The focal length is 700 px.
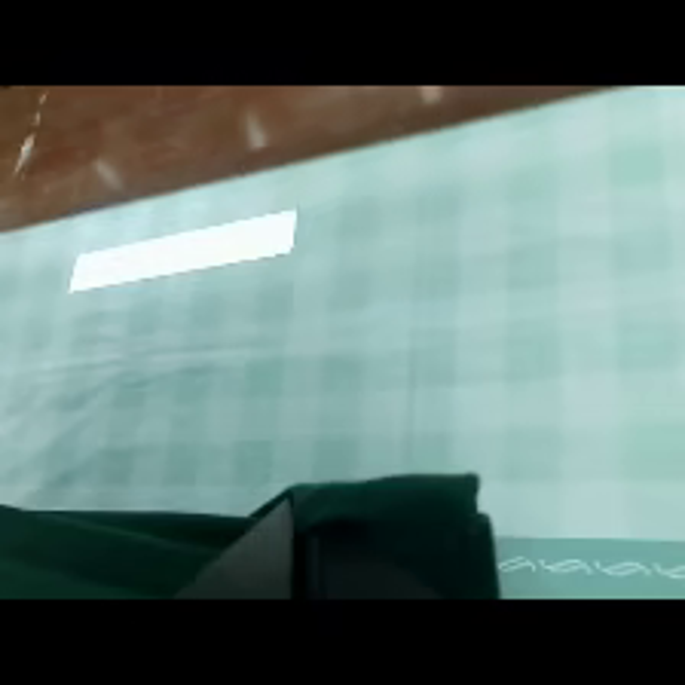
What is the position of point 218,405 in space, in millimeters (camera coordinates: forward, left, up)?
(646, 73, -23)

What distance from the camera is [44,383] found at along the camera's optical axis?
761 mm

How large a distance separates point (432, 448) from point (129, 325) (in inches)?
14.04

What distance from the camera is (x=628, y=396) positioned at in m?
0.49

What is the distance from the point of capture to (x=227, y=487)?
61.0 cm

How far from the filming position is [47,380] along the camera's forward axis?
2.491ft

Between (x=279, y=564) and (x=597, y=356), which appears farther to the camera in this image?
(x=597, y=356)

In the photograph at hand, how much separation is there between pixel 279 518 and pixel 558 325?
0.42 meters

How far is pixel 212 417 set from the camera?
0.64 m

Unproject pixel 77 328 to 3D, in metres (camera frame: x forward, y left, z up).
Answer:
(0.767, 0.240, 0.057)

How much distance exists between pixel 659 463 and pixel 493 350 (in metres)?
0.14

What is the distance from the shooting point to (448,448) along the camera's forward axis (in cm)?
53.5

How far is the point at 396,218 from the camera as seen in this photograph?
633 mm

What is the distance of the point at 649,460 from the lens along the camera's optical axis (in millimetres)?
468

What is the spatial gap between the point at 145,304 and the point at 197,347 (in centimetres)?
9.3

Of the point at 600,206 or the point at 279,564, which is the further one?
the point at 600,206

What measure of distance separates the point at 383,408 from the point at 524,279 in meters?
0.15

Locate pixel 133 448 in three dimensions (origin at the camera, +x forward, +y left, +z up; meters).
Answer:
(0.672, 0.158, -0.065)

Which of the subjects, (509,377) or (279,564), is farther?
(509,377)

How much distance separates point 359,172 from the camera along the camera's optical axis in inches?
26.29

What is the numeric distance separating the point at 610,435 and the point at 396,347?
181 millimetres
